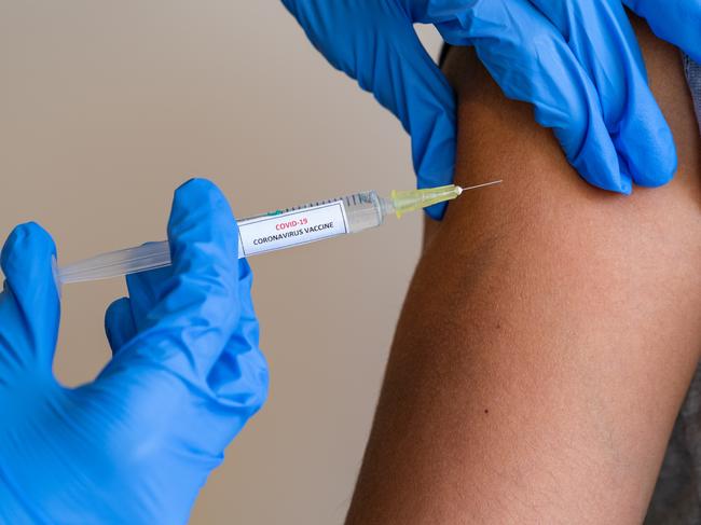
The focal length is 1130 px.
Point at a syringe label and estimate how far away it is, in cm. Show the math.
Pixel: (291, 229)
Edges: (238, 240), (345, 216)
Size in pixels = √((345 - 238)² + (240 - 216)²) = 110 px
Physical size ≈ 3.7 cm
Distance from the camera = focal length · physical size / size in pixels = 1130 · 3.7 / 110 = 38.0 cm
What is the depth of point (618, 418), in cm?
36.8
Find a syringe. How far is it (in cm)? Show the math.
Pixel: (274, 229)
Edges: (60, 277), (497, 183)
Size in pixels = √((497 - 60)² + (277 - 183)²) = 447 px
Physical size ≈ 15.0 cm
Distance from the camera = focal length · physical size / size in pixels = 1130 · 15.0 / 447 = 37.9 cm
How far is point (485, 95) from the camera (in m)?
0.41
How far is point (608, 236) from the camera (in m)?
0.38
